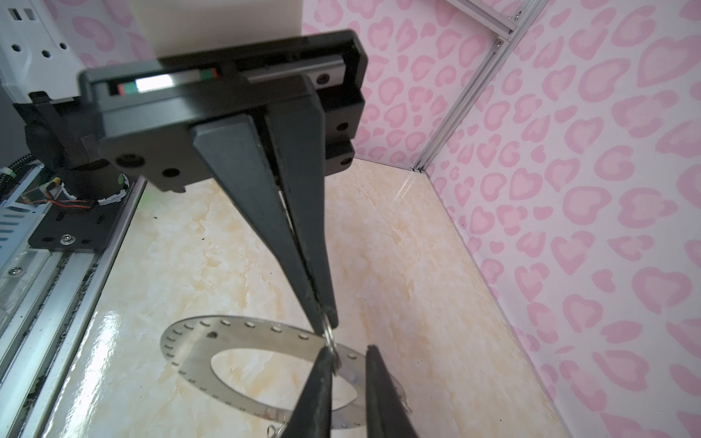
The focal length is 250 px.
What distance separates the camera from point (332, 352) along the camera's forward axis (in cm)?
8.9

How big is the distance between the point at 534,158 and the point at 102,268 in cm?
80.4

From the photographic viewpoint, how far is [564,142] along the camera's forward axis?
0.511m

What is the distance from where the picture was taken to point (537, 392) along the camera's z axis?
461 mm

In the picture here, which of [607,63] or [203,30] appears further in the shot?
[607,63]

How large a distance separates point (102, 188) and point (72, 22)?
1.274 feet

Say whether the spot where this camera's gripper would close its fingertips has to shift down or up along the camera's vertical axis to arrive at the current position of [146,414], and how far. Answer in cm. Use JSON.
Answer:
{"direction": "down", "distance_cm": 13.9}

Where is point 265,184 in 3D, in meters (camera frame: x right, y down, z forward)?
(-0.028, -0.011, 0.084)

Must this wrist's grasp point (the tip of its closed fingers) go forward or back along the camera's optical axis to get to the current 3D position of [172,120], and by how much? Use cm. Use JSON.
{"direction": "back", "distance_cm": 1.7}

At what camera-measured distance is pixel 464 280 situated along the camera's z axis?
0.575 m

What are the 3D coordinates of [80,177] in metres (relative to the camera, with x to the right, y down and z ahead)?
(-0.346, -0.052, 0.316)

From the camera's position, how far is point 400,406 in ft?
0.217

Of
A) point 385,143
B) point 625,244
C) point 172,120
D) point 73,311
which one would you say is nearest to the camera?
point 172,120

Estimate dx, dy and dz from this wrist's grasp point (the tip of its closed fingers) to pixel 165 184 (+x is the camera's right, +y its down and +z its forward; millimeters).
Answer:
(-82, -65, 17)

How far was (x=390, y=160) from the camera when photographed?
860 millimetres

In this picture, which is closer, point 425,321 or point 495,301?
point 425,321

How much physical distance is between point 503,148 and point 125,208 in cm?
79.4

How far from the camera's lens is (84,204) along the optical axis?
1.113ft

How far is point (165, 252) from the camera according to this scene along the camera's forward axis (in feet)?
1.174

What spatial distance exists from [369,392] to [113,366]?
34.0 cm

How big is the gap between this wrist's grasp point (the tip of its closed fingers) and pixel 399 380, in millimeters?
345

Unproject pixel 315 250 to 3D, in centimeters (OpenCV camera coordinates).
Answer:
(-1.2, 1.1, 9.0)

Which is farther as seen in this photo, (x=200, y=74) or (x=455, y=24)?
(x=455, y=24)

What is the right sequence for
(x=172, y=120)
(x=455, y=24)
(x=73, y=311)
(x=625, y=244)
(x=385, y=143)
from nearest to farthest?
(x=172, y=120) → (x=73, y=311) → (x=625, y=244) → (x=455, y=24) → (x=385, y=143)

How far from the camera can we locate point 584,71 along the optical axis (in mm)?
494

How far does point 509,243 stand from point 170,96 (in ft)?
2.233

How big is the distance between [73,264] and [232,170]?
387mm
